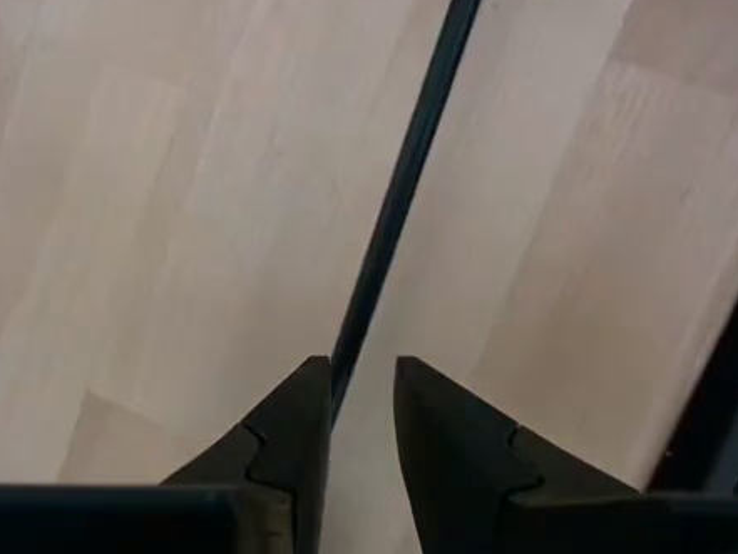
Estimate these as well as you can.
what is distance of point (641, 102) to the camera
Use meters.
0.138
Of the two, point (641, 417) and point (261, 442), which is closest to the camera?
point (261, 442)
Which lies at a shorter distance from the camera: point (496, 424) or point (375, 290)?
point (496, 424)
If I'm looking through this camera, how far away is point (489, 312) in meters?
0.142
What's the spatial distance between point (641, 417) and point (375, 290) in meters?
0.074
